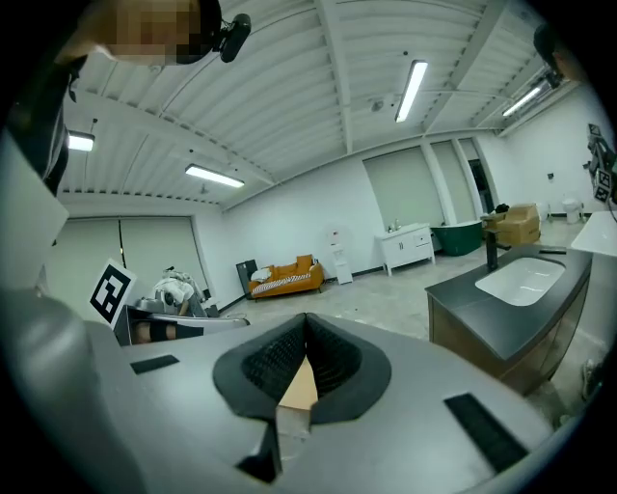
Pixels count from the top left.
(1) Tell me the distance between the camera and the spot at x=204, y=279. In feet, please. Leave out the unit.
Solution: 10.4
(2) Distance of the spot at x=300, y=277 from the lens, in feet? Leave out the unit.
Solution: 10.1
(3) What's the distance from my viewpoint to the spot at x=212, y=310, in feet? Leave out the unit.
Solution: 9.4
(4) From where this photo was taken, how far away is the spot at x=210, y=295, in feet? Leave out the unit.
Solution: 10.5
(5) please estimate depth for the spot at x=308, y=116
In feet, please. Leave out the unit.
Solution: 5.9
